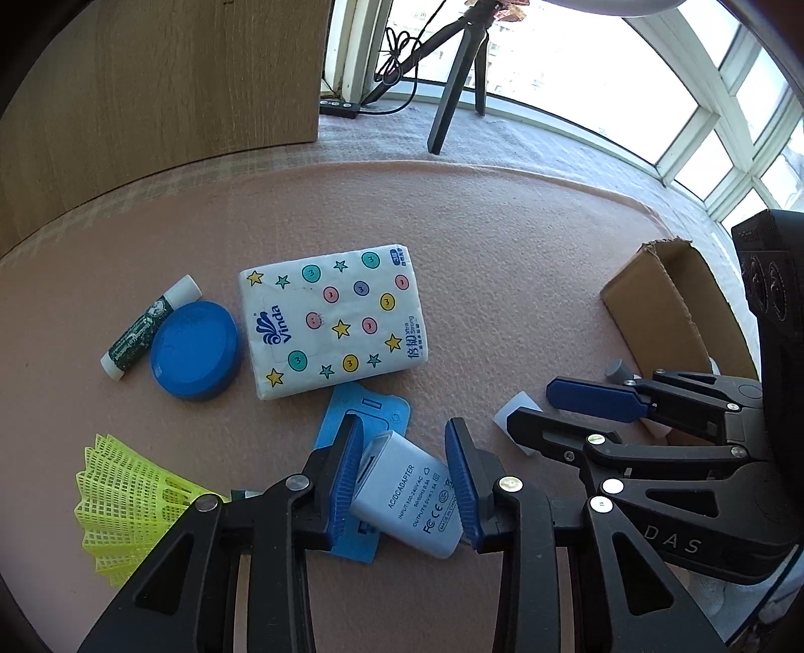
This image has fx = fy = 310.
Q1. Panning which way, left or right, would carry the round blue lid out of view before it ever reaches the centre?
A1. Right

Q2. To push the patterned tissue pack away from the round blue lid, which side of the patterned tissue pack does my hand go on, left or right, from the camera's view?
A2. Left

